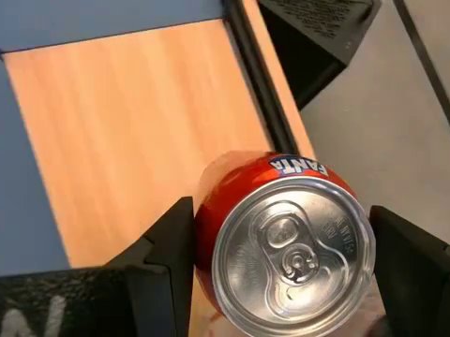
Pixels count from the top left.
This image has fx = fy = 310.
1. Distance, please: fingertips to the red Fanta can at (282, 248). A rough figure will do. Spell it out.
Two centimetres
